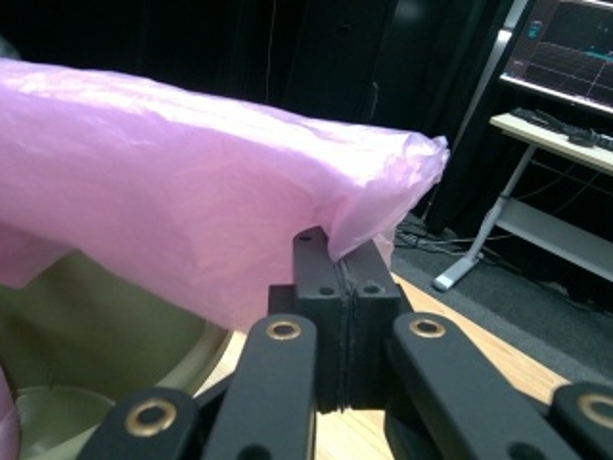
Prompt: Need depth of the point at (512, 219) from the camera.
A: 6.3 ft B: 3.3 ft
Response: A

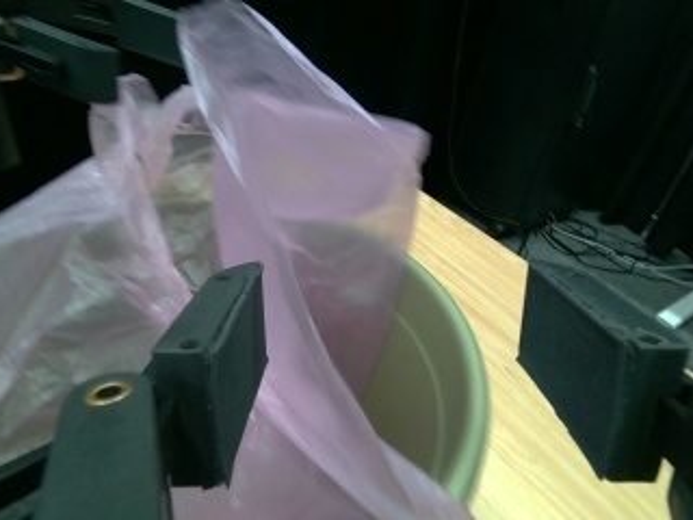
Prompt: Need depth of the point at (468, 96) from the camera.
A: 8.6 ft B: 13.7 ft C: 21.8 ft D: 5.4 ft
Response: D

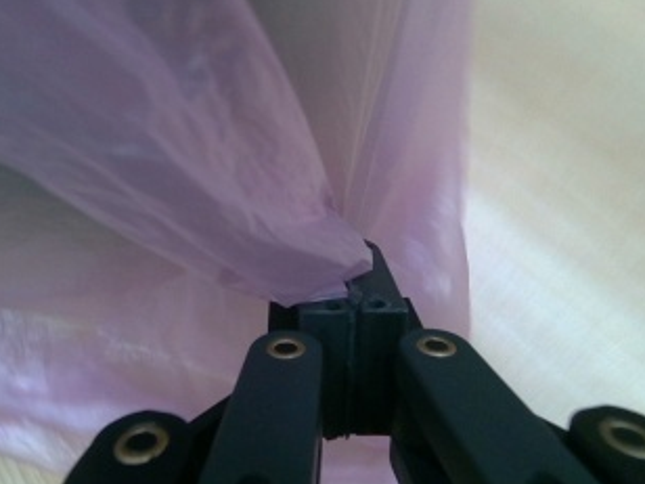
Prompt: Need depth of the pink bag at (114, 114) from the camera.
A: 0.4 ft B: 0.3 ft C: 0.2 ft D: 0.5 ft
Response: D

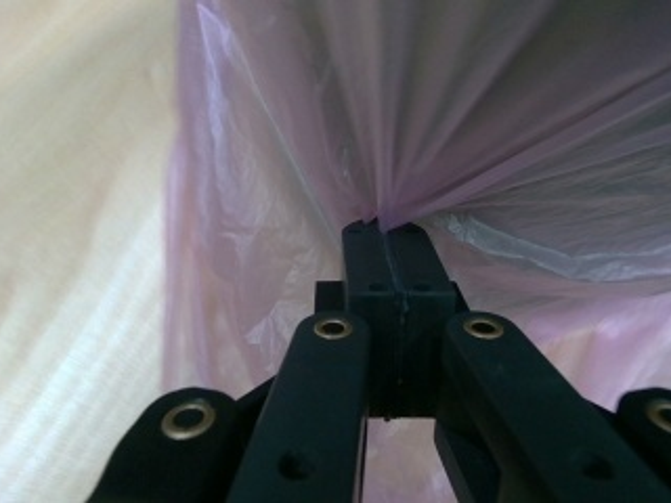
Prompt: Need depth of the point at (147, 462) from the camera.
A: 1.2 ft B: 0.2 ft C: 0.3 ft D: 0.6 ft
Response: B

